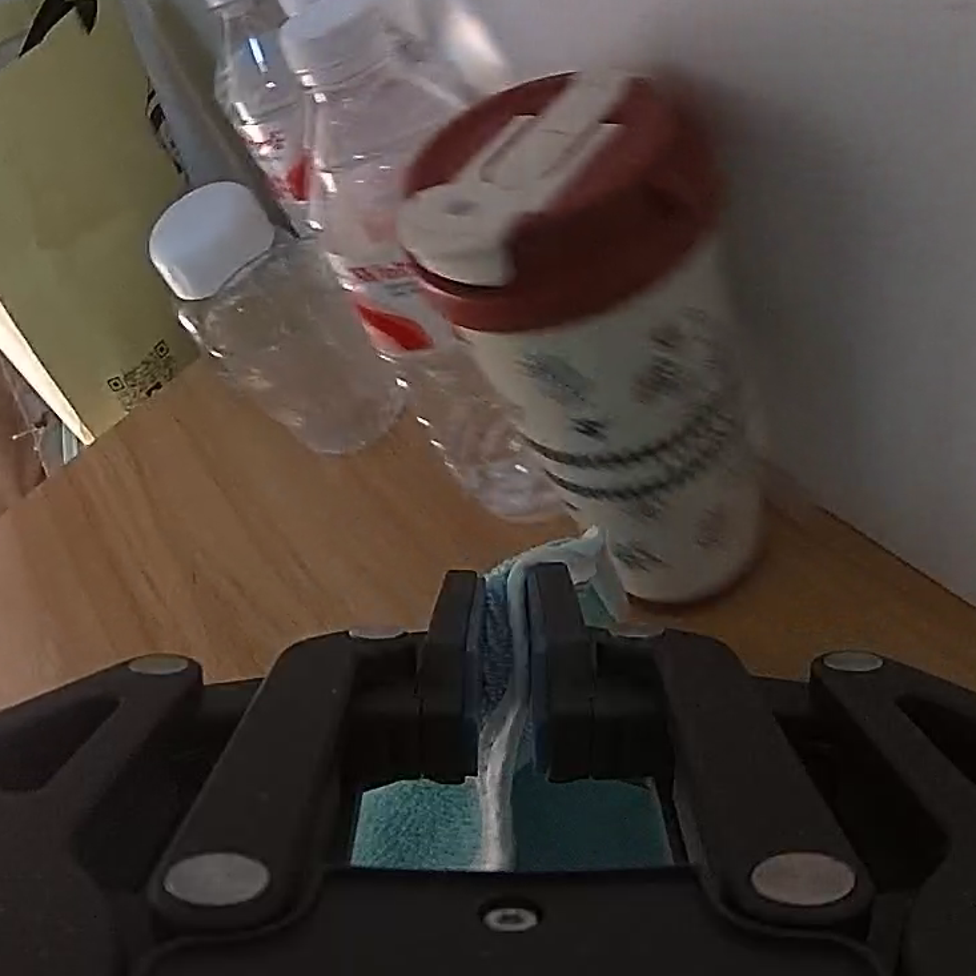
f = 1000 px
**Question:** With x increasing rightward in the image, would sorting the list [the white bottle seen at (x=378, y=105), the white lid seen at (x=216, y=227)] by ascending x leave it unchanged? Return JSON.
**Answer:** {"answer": "no"}

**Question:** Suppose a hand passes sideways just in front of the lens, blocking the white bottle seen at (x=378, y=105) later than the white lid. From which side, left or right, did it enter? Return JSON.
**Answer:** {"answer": "left"}

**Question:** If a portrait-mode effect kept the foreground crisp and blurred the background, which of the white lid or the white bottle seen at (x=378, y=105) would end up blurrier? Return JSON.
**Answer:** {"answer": "the white lid"}

